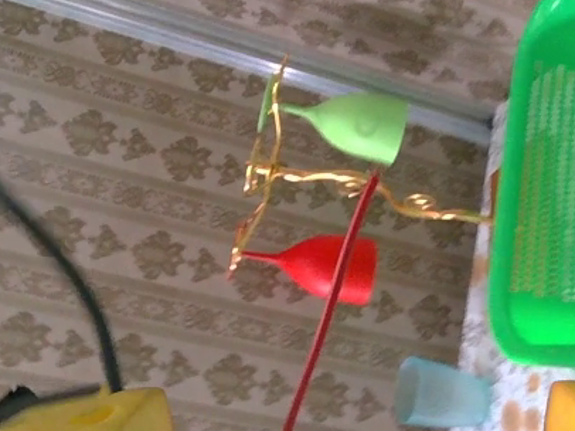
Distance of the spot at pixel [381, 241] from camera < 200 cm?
Yes
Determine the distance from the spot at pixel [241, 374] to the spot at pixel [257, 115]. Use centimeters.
37.3
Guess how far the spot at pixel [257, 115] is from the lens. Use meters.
0.838
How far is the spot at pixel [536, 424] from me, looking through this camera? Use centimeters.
54.1
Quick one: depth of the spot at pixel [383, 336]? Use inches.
31.9
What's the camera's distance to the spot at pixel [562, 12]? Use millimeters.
525
